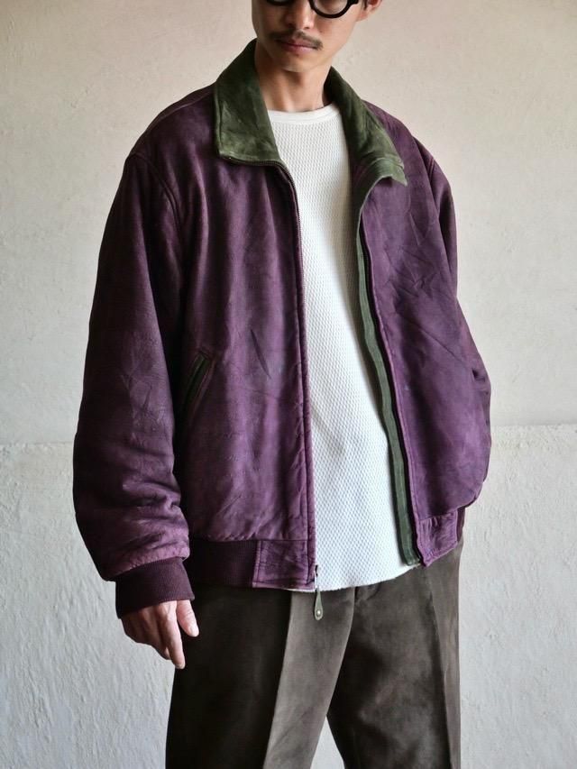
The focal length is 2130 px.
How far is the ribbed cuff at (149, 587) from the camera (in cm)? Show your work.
Edge pixels: (115, 595), (188, 576)
Actual size ≈ 9.5 cm
Size in the image = √((188 - 115)² + (595 - 576)²) = 75 px
Depth = focal length × actual size / size in the image = 2130 × 9.5 / 75 = 269.8 cm
